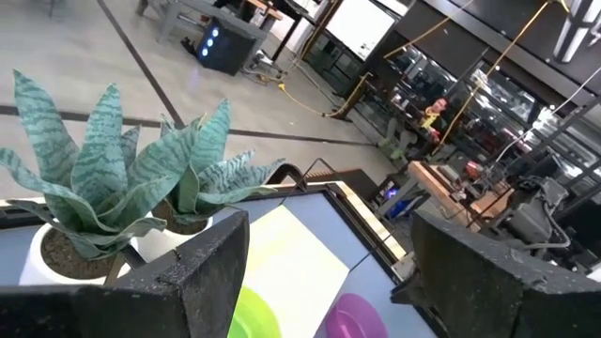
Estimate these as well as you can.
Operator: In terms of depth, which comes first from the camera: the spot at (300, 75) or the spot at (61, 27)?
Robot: spot at (61, 27)
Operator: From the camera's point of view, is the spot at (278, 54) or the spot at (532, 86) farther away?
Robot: spot at (278, 54)
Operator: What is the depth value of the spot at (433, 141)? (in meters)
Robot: 4.73
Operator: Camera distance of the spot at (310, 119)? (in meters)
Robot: 4.64
